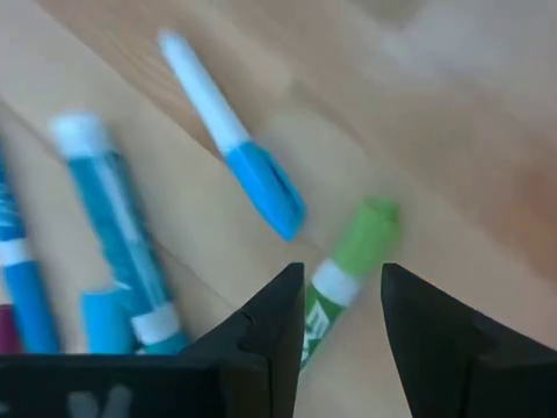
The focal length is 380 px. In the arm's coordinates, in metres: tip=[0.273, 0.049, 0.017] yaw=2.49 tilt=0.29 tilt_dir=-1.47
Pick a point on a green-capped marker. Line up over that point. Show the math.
Green-capped marker: pixel (349, 261)
Going straight down, the gripper lands at: (349, 257)
Gap right in the image ≈ 0.000 m
Gap up in the image ≈ -0.001 m
Image right, in the arm's axes = (cos(yaw), sin(yaw)) = (cos(2.49), sin(2.49)) = (-0.795, 0.606)
Image up, in the arm's axes = (-sin(yaw), cos(yaw)) = (-0.606, -0.795)
Move = gap right × image right + gap up × image up = 0.000 × (-0.795, 0.606) + (-0.001) × (-0.606, -0.795) = (0.001, 0.001) m
New position = tip + move = (0.273, 0.049) + (0.001, 0.001) = (0.274, 0.050) m
Distance to move = √(0.001² + 0.001²) = 0.001 m
Lined up to begin with (within 0.02 m)? 0.001 < 0.02, so yes
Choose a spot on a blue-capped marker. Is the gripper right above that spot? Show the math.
Blue-capped marker: pixel (239, 163)
Going straight down, the gripper lands at: (349, 257)
Gap right in the image ≈ -0.039 m
Gap up in the image ≈ 0.032 m
Image right, in the arm's axes = (cos(yaw), sin(yaw)) = (cos(2.49), sin(2.49)) = (-0.795, 0.606)
Image up, in the arm's axes = (-sin(yaw), cos(yaw)) = (-0.606, -0.795)
Move = gap right × image right + gap up × image up = -0.039 × (-0.795, 0.606) + 0.032 × (-0.606, -0.795) = (0.012, -0.049) m
New position = tip + move = (0.273, 0.049) + (0.012, -0.049) = (0.285, 0.000) m
Distance to move = √(0.012² + (-0.049)²) = 0.050 m
Lined up (within 0.02 m)? 0.050 ≥ 0.02, so no
